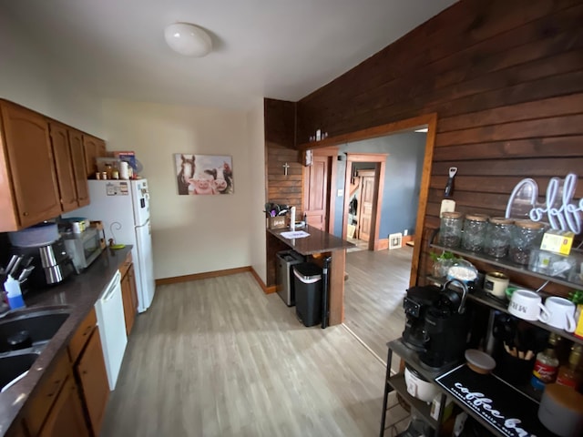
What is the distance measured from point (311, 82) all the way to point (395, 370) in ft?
9.59

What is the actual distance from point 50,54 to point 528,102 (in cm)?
313

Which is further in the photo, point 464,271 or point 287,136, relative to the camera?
point 287,136

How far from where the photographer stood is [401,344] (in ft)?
4.63

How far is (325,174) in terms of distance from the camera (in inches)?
170

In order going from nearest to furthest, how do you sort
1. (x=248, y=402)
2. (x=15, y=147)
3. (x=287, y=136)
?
(x=15, y=147)
(x=248, y=402)
(x=287, y=136)

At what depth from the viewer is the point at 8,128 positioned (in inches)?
51.6

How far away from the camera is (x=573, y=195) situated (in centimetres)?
97

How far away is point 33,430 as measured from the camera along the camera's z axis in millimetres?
892

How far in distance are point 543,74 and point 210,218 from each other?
369 centimetres

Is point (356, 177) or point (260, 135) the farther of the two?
point (356, 177)

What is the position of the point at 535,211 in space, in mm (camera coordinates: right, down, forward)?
(1105, -31, 1069)

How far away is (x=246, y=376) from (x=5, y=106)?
243 centimetres

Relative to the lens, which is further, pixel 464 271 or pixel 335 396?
pixel 335 396

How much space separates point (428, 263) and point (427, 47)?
1.38 metres

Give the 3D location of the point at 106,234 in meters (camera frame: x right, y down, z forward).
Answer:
(-2.04, 0.18, 2.60)

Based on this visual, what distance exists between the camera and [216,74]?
2.25 m

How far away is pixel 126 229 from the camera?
105 inches

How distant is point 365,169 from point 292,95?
347 cm

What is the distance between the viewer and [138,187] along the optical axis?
2.67 meters

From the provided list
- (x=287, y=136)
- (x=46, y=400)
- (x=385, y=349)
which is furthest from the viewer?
(x=287, y=136)

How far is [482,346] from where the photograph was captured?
51.3 inches

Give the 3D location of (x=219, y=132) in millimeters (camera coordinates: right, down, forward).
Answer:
(-1101, -1309, 3586)
